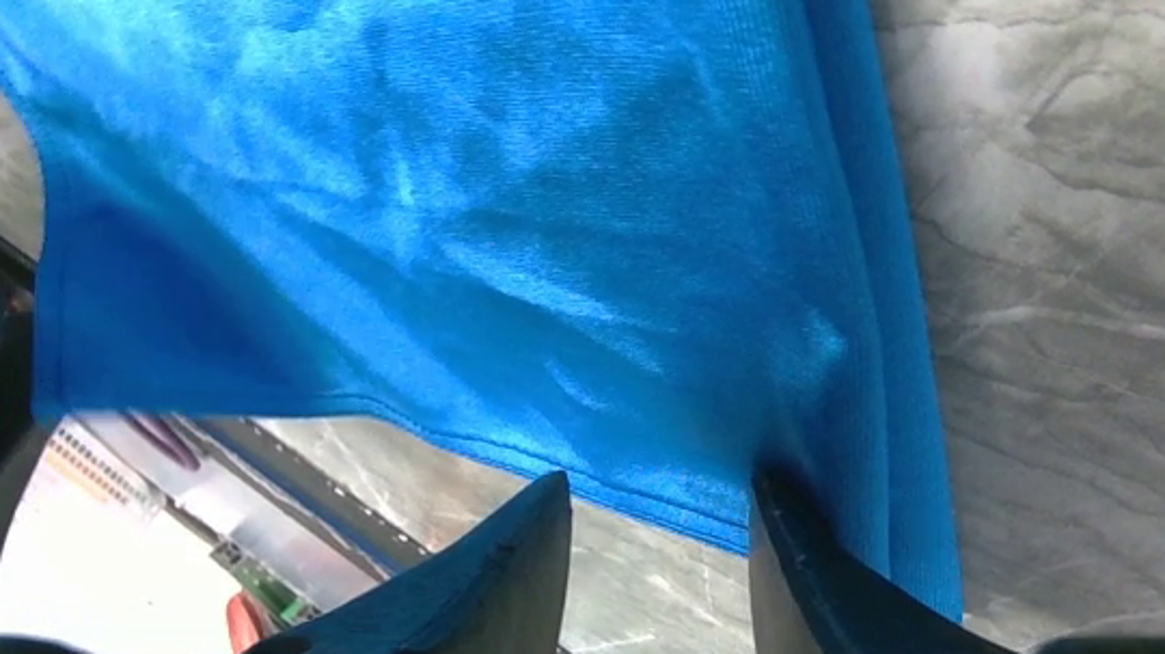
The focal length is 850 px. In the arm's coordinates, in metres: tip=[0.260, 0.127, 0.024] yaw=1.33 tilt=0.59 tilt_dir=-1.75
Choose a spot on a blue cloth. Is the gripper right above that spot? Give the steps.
Blue cloth: pixel (512, 169)
Going straight down, the gripper lands at: (690, 454)
Error right in the picture ~ -0.030 m
Error up in the picture ~ 0.051 m
Picture right, in the arm's axes = (cos(yaw), sin(yaw)) = (cos(1.33), sin(1.33)) = (0.238, 0.971)
Picture up, in the arm's axes = (-sin(yaw), cos(yaw)) = (-0.971, 0.238)
Move = error right * picture right + error up * picture up = -0.030 * (0.238, 0.971) + 0.051 * (-0.971, 0.238) = (-0.057, -0.017) m
Goal = tip + move = (0.260, 0.127) + (-0.057, -0.017) = (0.203, 0.110) m
Distance to move = sqrt((-0.057)**2 + (-0.017)**2) = 0.059 m
Lined up (within 0.02 m)? 0.059 >= 0.02, so no
